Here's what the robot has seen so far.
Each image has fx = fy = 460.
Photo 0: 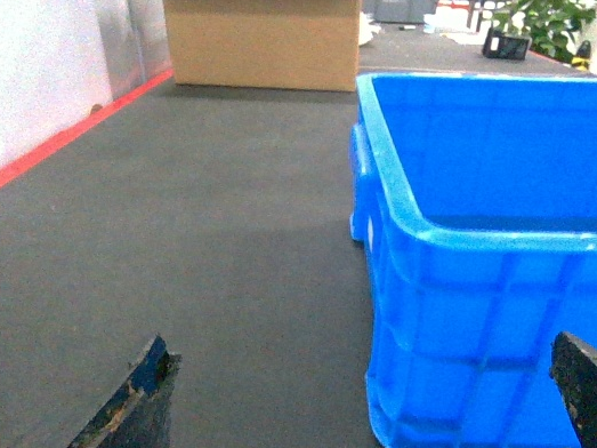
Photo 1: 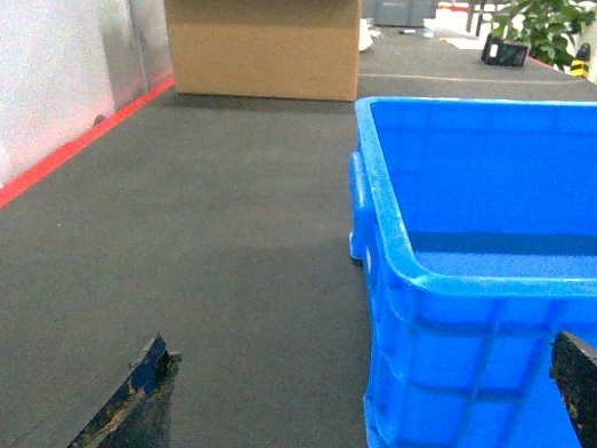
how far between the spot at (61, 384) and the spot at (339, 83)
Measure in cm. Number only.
93.3
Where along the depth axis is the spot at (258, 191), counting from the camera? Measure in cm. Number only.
69.3
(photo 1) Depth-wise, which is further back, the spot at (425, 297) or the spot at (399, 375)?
spot at (399, 375)
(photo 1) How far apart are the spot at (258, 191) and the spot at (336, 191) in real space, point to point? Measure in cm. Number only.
11.7
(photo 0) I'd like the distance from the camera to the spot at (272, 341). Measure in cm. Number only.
38.2
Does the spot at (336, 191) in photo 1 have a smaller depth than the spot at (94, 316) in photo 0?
No
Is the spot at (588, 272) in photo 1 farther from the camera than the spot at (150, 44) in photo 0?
No
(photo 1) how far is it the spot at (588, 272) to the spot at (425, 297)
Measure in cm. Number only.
36.1
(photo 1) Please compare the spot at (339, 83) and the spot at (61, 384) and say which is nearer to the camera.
spot at (61, 384)
